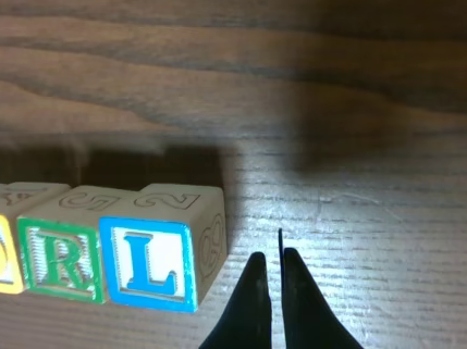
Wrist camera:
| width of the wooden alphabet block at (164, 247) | 4.2 centimeters |
